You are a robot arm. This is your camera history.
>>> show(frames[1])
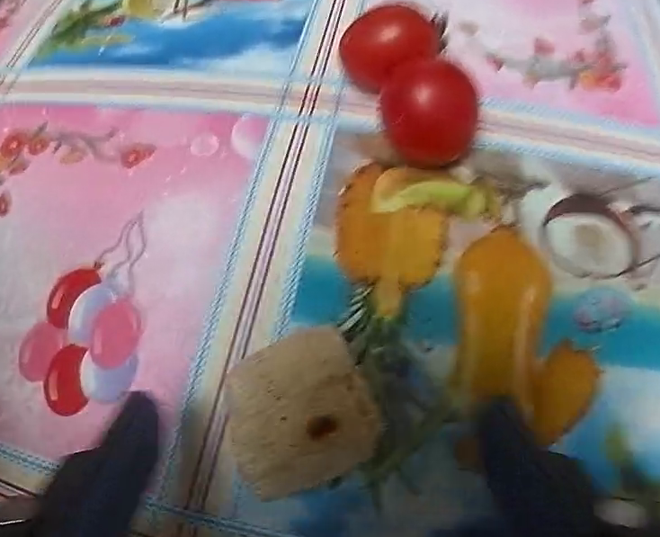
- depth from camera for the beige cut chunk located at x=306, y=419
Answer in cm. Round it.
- 10 centimeters
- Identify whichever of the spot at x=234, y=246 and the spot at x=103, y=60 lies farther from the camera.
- the spot at x=103, y=60
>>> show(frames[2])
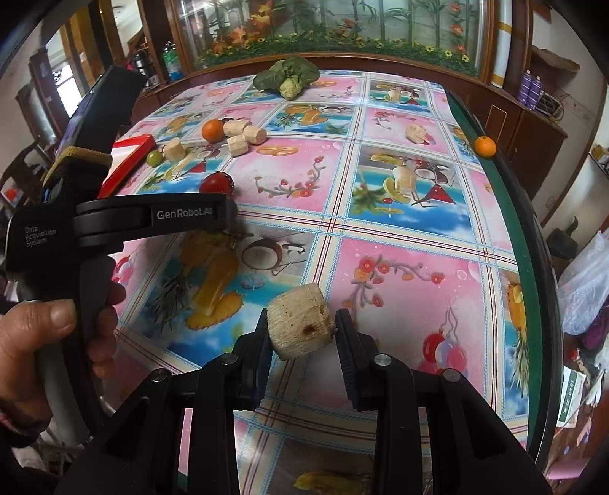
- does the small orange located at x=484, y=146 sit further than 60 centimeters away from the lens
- nope
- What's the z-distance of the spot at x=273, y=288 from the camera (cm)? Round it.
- 16 centimeters
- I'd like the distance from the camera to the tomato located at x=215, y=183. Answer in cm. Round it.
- 20 centimeters
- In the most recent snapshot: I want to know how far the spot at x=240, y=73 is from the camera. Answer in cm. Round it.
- 102 centimeters
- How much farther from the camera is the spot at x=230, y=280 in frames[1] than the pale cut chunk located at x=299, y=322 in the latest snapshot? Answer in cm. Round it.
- 6 centimeters
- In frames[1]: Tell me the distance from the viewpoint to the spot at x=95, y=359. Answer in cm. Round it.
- 14 centimeters
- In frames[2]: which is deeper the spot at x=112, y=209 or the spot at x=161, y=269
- the spot at x=161, y=269
